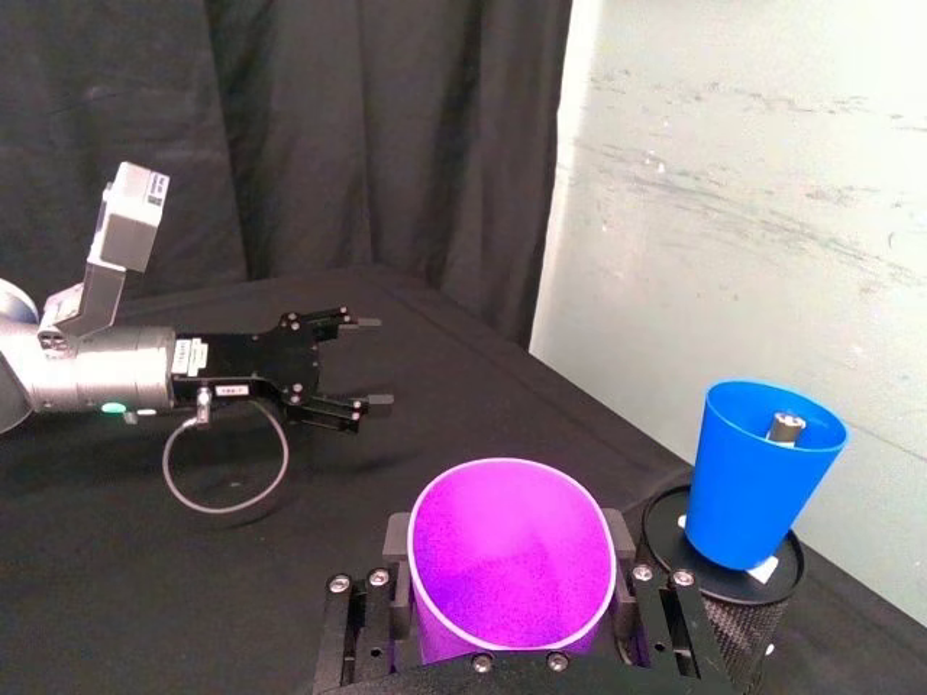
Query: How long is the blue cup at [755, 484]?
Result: 9.5 cm
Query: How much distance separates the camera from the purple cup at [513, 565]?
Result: 17.0 cm
